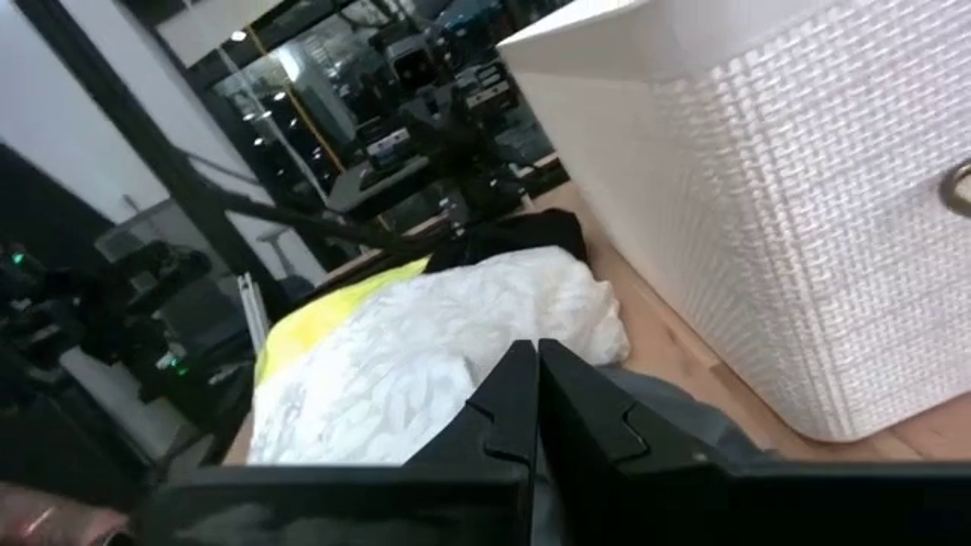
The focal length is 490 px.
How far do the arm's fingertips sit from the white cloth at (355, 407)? 18.9 cm.
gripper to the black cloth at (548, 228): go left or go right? It's right for the black cloth at (548, 228).
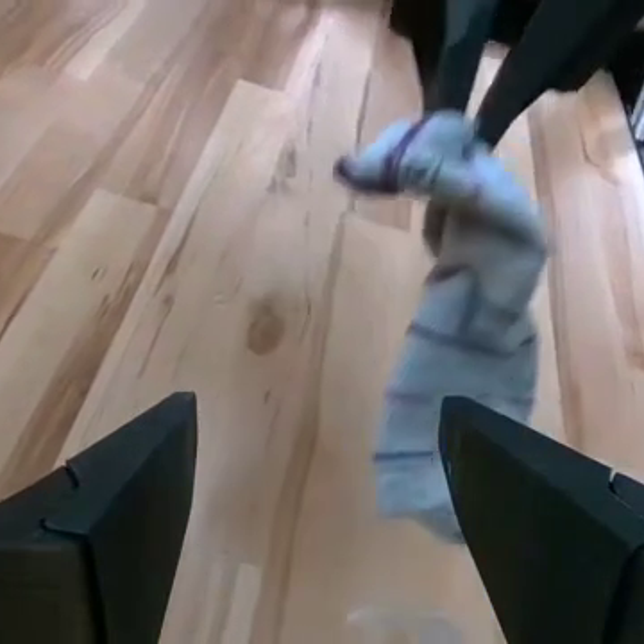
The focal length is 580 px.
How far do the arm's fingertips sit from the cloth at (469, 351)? 7.3 cm.
